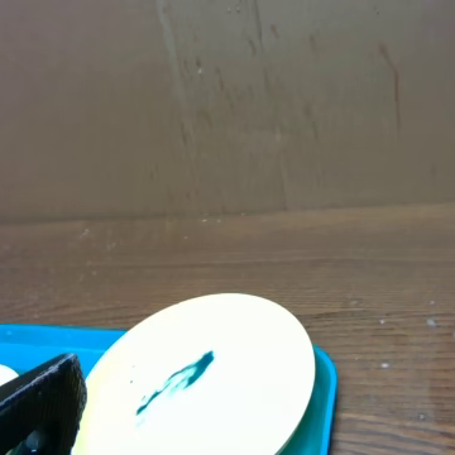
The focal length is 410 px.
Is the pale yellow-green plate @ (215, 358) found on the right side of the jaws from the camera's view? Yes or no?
no

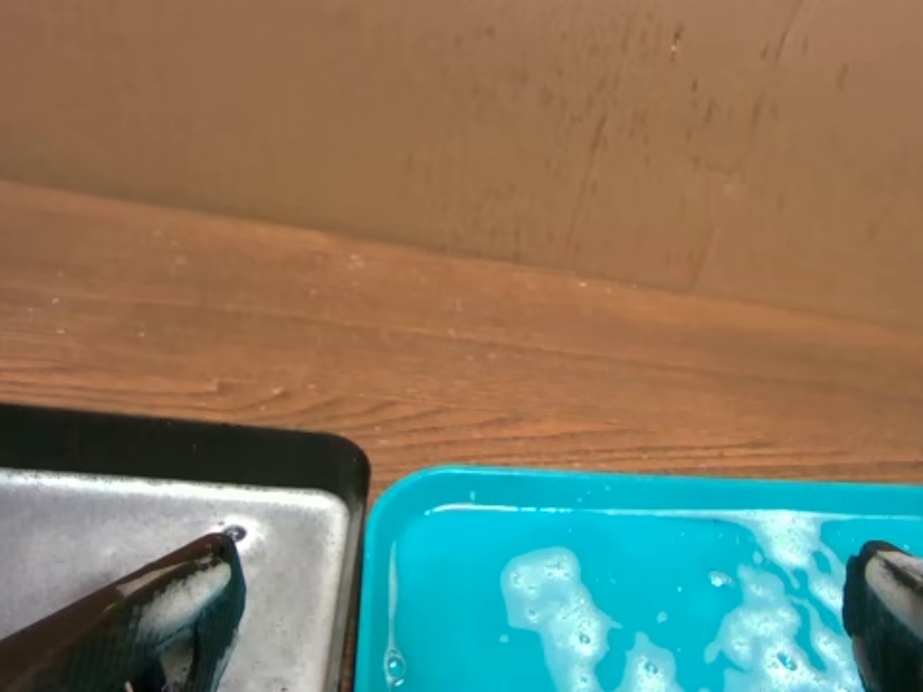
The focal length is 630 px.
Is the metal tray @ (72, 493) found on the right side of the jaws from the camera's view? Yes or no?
no

